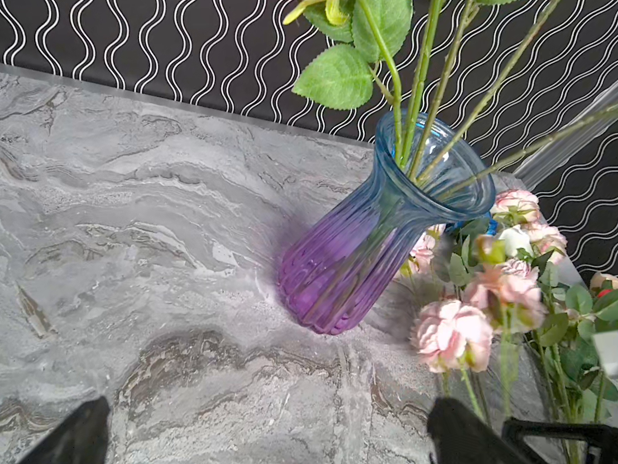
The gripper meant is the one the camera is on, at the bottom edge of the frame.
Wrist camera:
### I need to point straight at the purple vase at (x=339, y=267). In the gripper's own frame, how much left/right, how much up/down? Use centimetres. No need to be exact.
Right by 6 cm, then down by 11 cm.

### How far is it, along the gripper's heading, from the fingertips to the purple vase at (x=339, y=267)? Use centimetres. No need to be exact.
23 cm.

